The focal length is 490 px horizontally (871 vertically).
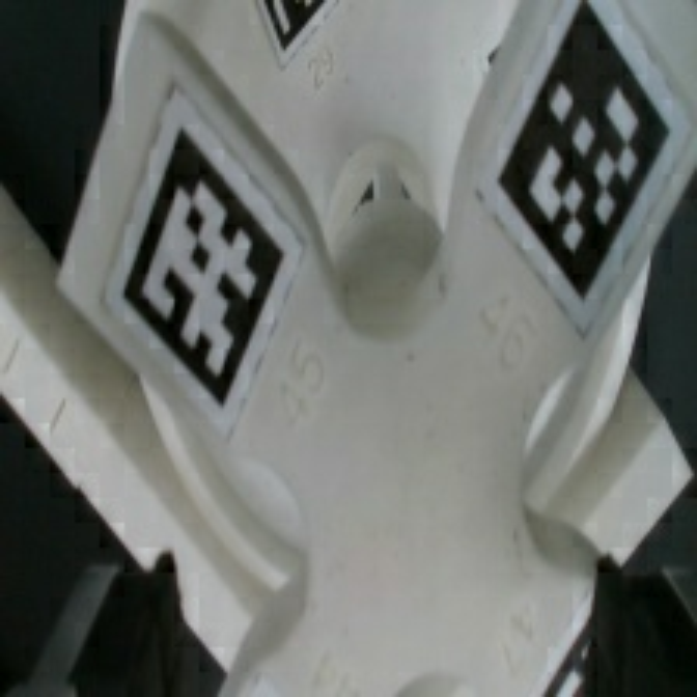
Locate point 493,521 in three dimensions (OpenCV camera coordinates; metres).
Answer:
(0.026, 0.018, 0.090)

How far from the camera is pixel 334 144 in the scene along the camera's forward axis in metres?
0.189

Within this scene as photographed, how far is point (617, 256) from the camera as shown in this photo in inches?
3.18

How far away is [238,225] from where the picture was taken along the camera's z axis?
0.079m

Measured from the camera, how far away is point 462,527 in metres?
0.090

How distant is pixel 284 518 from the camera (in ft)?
0.735

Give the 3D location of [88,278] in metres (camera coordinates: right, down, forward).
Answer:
(-0.043, -0.006, 0.081)

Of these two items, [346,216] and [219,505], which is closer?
[346,216]

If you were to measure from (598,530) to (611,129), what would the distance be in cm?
14.5

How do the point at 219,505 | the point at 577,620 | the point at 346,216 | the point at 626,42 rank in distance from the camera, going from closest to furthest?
the point at 626,42
the point at 577,620
the point at 346,216
the point at 219,505

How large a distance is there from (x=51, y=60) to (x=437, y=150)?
14.8cm

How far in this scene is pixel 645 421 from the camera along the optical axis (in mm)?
190

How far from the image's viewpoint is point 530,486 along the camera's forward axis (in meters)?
0.215

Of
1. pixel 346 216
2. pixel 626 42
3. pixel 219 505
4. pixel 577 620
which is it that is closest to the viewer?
pixel 626 42

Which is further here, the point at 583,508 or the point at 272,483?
the point at 272,483

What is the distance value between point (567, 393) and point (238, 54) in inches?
6.06

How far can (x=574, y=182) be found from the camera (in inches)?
3.08

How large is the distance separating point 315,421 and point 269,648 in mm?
30

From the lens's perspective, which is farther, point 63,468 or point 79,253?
point 63,468

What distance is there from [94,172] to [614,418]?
0.195 metres

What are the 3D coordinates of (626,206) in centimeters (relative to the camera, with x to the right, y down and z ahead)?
(4.4, -1.2, 7.9)

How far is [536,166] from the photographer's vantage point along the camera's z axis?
78mm
